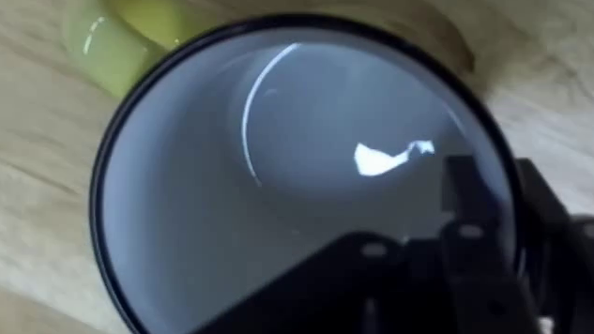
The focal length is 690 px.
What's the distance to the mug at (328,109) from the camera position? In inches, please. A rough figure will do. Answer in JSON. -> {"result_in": 8}
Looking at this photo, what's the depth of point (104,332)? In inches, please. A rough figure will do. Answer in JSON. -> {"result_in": 11}
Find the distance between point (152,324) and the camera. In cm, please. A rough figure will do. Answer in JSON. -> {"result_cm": 18}
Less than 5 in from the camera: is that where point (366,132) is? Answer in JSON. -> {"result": false}
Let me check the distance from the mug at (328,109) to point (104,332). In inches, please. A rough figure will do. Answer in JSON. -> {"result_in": 6}
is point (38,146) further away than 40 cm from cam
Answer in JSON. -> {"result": false}
